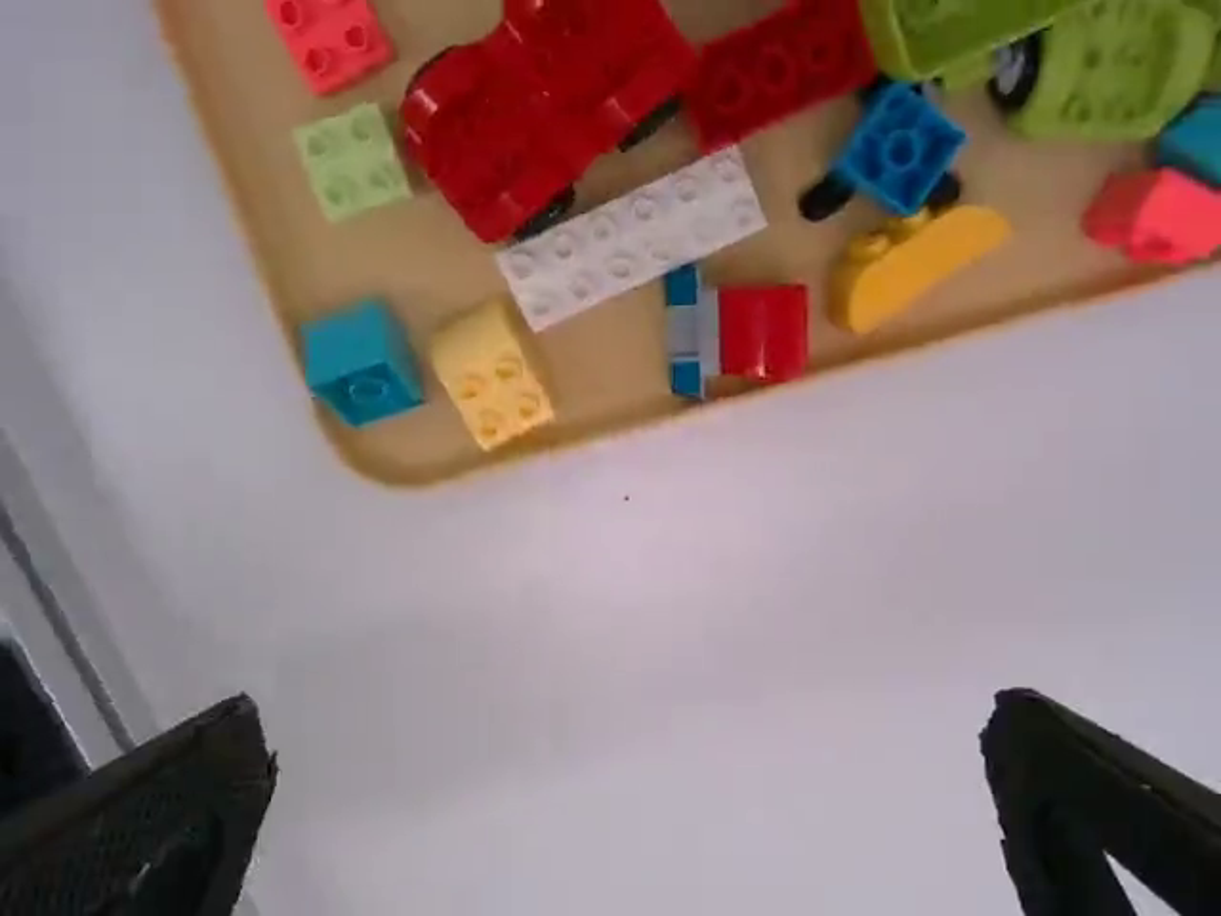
Query: Is the light green block @ x=350, y=153 less than 10 millimeters in width? Answer yes or no.
Result: no
Query: For grasp planning: is the width of the teal block @ x=363, y=373 more than 66 millimeters? Answer yes or no.
Result: no
Query: Quick one: the pale yellow block @ x=481, y=361 narrower than 60 millimeters? Answer yes or no.
Result: yes
Query: Image-space vertical direction of the teal block @ x=363, y=373 relative to the light green block @ x=350, y=153: up or down?
Result: down
Query: From the pale yellow block @ x=481, y=361, in which camera directions and by how much does the teal block @ x=363, y=373 lie? Left/right, up/down, forward/back please. [mm]
Result: 45 millimeters to the left; 5 millimeters down; 2 millimeters back
